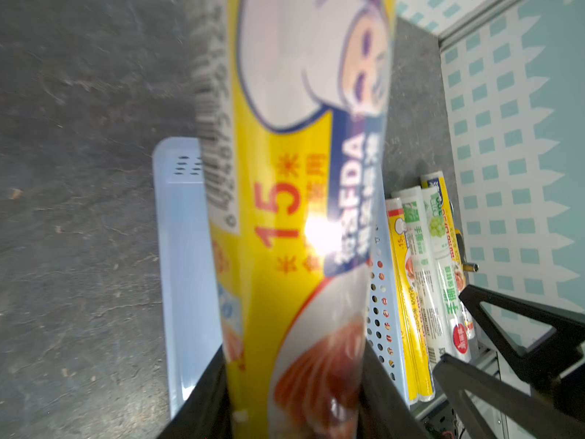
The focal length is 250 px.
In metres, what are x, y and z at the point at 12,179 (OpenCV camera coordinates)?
(-0.236, -0.032, 0.204)

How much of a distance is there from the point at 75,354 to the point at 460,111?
0.834m

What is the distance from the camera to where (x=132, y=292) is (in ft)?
0.793

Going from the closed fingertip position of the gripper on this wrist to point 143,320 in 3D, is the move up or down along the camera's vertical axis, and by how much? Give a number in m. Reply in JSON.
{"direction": "down", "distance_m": 0.045}

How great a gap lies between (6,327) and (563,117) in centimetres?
85.2

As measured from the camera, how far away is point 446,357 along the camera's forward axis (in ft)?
0.502

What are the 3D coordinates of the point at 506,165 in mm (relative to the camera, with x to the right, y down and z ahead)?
(485, -114, 558)

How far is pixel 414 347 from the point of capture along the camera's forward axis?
1.300 ft

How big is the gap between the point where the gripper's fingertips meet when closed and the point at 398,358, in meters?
0.270

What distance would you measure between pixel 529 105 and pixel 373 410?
71.4cm

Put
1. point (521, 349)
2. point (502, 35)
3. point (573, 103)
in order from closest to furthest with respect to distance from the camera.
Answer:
point (521, 349) → point (573, 103) → point (502, 35)

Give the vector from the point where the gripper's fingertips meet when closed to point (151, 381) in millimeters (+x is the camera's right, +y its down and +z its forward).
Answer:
(-138, 101, 148)

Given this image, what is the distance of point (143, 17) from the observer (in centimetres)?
26.3

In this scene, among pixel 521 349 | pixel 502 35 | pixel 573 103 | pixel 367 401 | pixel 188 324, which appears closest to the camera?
pixel 367 401

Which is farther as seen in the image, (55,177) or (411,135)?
(411,135)

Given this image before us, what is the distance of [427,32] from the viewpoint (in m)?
0.571

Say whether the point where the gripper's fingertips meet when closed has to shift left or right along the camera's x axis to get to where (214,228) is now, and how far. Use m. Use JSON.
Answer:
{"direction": "left", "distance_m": 0.018}

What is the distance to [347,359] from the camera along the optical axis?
0.062m

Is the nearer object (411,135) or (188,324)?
(188,324)

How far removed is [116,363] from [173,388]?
9.0 centimetres

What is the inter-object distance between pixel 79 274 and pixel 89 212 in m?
0.054

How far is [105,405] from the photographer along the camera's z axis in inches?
8.84

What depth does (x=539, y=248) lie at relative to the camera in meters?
0.520

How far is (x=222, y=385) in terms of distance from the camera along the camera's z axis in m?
0.070

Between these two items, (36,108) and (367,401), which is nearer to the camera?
(367,401)

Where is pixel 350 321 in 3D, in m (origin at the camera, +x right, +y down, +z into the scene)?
(0.014, 0.023, 0.060)

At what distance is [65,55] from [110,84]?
0.129 ft
